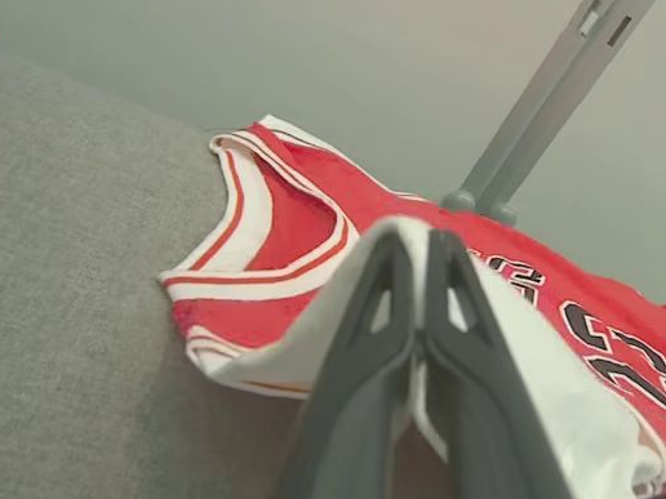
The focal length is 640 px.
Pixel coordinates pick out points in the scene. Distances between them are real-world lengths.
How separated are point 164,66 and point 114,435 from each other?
48.7 centimetres

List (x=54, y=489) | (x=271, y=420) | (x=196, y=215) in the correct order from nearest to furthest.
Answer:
(x=54, y=489) → (x=271, y=420) → (x=196, y=215)

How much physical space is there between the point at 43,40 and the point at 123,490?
0.528 metres

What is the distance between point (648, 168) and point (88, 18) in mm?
601

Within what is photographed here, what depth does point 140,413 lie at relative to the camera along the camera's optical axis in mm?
204

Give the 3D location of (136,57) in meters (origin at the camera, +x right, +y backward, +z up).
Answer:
(-0.185, -0.606, 0.182)

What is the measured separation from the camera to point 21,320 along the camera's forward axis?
8.32 inches

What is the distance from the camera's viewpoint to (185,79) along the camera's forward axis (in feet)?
2.041

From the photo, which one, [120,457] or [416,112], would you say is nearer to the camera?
[120,457]

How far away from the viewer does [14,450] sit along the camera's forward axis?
0.181m

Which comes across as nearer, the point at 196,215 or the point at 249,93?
the point at 196,215

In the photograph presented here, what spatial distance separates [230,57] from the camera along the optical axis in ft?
1.991

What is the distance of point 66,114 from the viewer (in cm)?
31.1

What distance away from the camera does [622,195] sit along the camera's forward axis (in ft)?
2.318

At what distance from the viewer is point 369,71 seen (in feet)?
2.013

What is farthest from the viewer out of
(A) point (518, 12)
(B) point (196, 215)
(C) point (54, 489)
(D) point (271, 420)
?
(A) point (518, 12)

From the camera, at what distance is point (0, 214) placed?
0.242 metres

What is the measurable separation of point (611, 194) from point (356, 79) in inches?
13.03

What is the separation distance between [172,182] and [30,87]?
3.57 inches

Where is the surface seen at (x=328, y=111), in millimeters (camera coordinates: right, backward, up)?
(-4, -641, 141)

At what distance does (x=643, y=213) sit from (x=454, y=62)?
31.1 centimetres

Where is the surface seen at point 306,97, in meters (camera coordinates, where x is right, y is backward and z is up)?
(-0.026, -0.632, 0.153)
